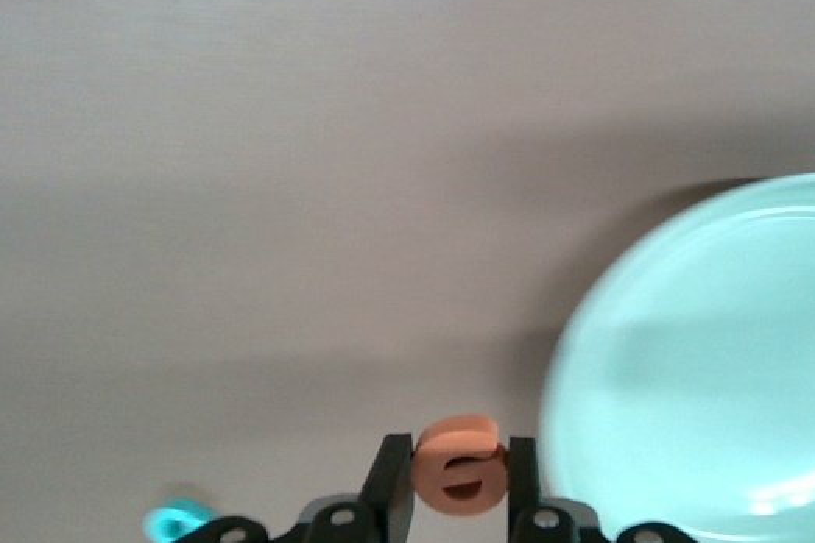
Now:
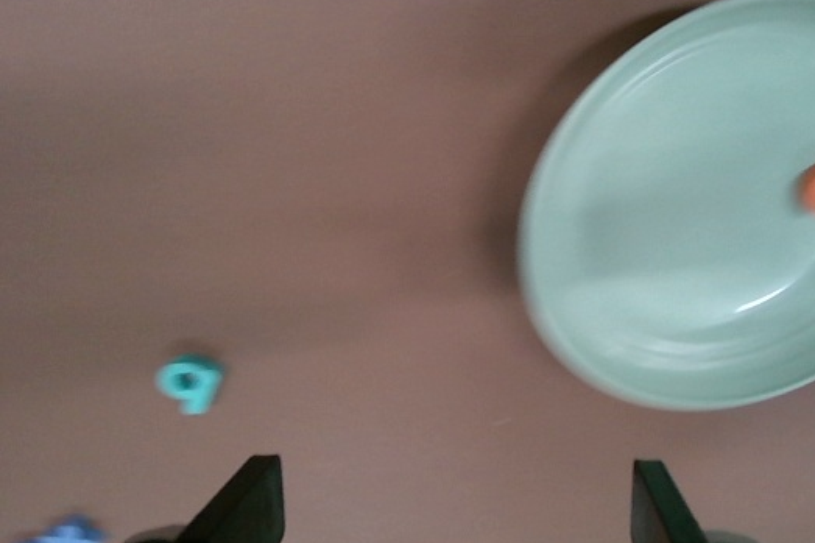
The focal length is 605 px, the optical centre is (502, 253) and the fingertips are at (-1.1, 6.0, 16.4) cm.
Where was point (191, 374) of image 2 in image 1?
[181, 522]
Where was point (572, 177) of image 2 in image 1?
[618, 312]
